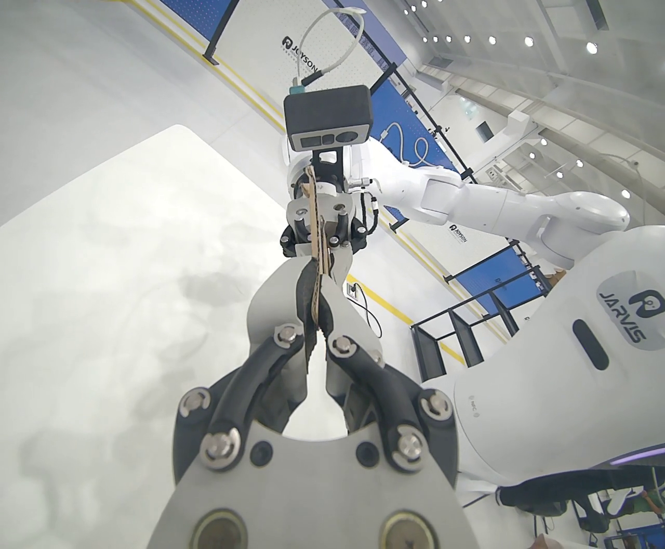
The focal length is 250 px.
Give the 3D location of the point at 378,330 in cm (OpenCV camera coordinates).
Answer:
(46.0, 39.3, 189.3)

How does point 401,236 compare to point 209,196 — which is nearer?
point 209,196

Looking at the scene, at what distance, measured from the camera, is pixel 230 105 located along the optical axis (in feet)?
7.031

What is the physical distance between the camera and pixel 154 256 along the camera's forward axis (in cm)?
37.5

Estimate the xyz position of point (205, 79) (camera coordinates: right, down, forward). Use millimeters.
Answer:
(-986, -1740, 2084)

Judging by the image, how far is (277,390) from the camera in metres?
0.083

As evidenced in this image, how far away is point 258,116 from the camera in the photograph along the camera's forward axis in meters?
2.451

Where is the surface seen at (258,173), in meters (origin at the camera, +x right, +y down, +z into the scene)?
(-0.455, -0.810, 1.903)

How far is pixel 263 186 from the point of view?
1.854m

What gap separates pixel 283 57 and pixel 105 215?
282.4 cm

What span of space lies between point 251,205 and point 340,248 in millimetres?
458

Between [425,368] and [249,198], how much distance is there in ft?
6.332

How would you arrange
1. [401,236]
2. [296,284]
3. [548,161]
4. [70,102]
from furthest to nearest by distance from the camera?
[548,161]
[401,236]
[70,102]
[296,284]

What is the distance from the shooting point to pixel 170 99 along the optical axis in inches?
63.61

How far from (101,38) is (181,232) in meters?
2.170

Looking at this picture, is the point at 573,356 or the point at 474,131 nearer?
the point at 573,356

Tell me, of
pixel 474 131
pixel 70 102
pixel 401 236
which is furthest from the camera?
pixel 474 131

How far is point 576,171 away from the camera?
12.635 feet

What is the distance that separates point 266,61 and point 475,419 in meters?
3.158

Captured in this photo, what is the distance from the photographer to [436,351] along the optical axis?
220.6 cm

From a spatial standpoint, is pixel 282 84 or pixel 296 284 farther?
pixel 282 84

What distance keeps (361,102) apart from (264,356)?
0.632 ft

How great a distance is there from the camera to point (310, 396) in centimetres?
45.4
